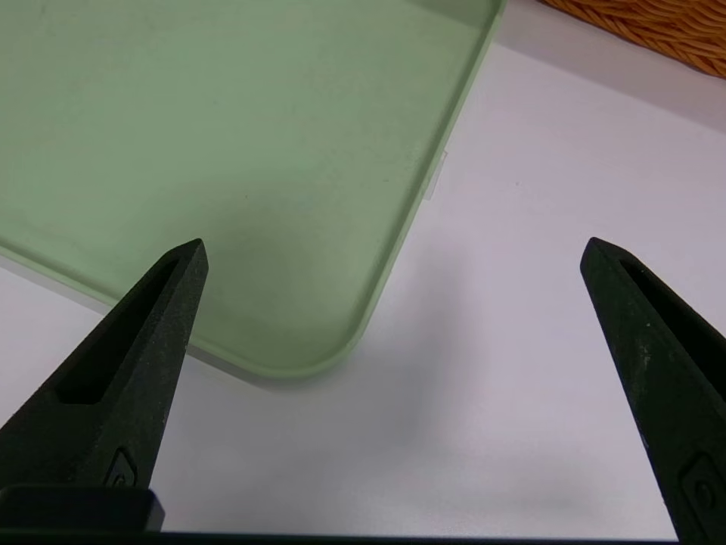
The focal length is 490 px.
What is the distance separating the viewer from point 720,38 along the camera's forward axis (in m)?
0.267

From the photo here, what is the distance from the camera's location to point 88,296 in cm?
20.1

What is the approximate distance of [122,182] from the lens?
0.220 m

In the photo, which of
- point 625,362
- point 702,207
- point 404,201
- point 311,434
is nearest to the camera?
point 625,362

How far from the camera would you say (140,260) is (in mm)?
208

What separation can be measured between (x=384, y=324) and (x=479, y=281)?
0.049 meters

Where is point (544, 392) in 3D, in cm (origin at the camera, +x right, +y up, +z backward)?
(7.6, -5.1, -20.8)

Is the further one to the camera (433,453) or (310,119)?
(310,119)

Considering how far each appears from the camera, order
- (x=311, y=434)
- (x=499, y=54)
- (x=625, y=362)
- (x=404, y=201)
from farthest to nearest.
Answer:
1. (x=499, y=54)
2. (x=404, y=201)
3. (x=311, y=434)
4. (x=625, y=362)

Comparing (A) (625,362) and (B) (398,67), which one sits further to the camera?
(B) (398,67)

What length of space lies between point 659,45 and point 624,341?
26.2 cm

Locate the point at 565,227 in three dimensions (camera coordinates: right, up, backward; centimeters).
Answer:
(9.8, 2.2, -24.0)

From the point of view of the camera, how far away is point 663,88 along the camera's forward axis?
282mm

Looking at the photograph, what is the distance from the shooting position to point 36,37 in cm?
24.5

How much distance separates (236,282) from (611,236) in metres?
0.179

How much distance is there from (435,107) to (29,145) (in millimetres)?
197

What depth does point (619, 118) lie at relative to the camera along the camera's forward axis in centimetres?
27.0

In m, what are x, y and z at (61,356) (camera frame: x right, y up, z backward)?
(-0.120, -0.033, -0.191)

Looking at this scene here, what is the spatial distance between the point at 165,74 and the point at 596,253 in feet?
0.731

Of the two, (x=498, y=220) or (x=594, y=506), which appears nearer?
(x=594, y=506)

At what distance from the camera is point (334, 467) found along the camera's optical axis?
18.7 centimetres

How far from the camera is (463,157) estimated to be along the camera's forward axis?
0.249 meters

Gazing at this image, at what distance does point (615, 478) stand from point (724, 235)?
5.44 inches
